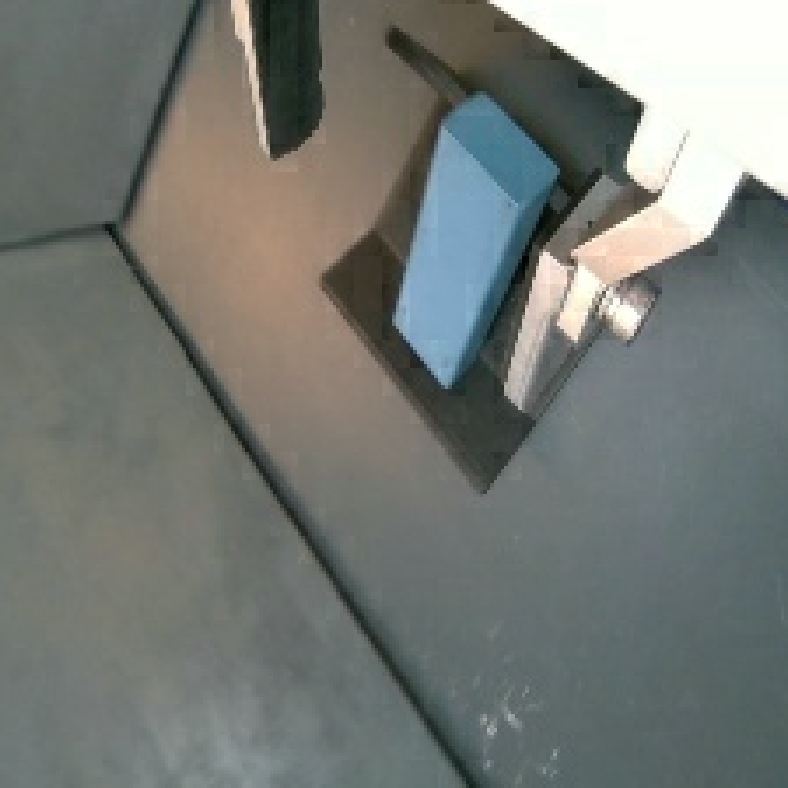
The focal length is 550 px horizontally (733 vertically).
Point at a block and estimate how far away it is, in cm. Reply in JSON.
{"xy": [488, 187], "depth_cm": 19.8}
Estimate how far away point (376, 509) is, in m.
0.335
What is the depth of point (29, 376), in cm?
38.3
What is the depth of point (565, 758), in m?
0.289
